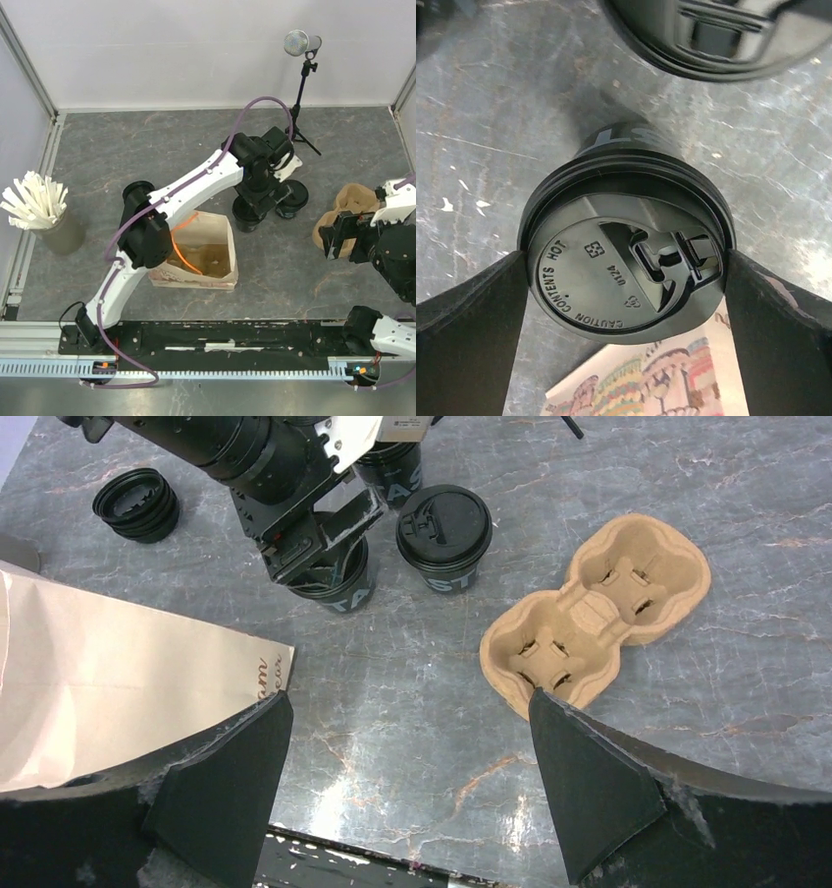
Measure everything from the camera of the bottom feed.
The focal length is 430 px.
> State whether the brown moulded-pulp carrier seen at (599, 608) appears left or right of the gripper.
Right
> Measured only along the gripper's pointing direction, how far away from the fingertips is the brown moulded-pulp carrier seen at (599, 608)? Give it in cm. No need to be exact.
Roughly 18 cm
